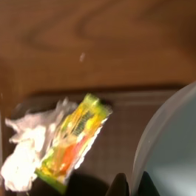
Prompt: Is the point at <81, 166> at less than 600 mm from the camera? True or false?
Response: True.

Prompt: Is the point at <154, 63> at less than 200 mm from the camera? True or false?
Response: False.

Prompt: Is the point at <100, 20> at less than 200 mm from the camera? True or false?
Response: False.

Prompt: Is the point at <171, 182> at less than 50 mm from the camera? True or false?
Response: False.

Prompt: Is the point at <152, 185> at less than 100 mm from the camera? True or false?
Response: True.

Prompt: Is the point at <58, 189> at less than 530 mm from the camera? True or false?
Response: True.

